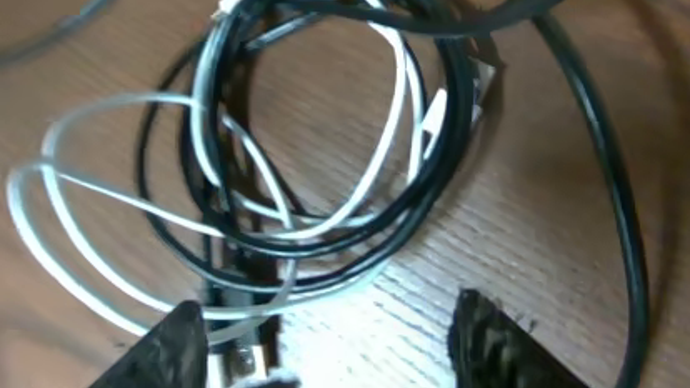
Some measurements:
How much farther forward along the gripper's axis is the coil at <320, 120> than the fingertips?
approx. 105 mm
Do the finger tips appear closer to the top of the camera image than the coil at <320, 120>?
no
